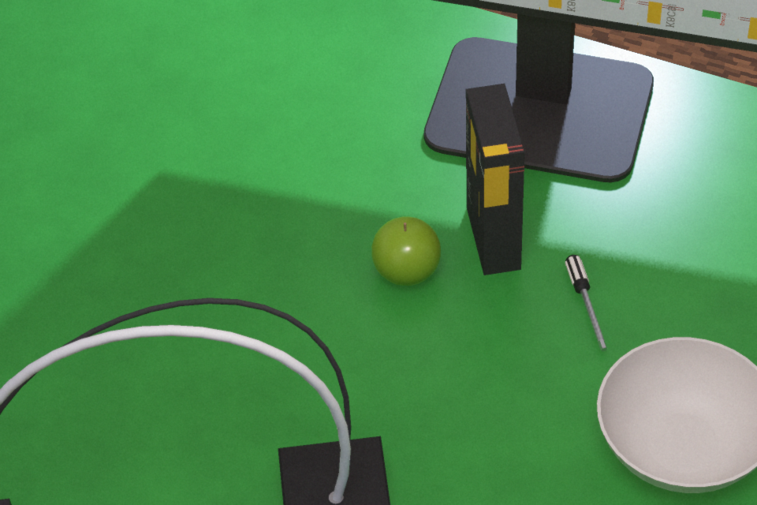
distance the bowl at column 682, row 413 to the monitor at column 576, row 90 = 1.4ft.
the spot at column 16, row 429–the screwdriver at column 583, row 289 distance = 1.8ft.
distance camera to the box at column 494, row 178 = 5.7ft.
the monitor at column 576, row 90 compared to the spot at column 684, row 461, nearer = The spot at column 684, row 461.
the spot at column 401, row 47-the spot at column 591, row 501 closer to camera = The spot at column 591, row 501.
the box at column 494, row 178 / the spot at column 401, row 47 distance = 1.2ft.
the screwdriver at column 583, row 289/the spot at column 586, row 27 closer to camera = The screwdriver at column 583, row 289.
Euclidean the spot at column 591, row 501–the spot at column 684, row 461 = 0.3ft.
